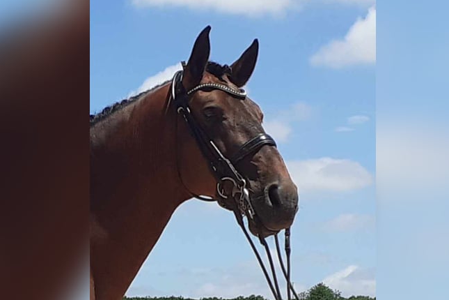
I'm curious how wide the bridle at (214, 153) is. (Unit: centimetres) Tell me briefly.
About 22 cm across.
Whats the length of the bridle at (214, 153)
(Unit: centimetres) Tell me briefly.
Looks like 58 cm.
Depth reading at the brown horse at (173, 169) (centimetres)? Tell me briefly.
294 cm from the camera.
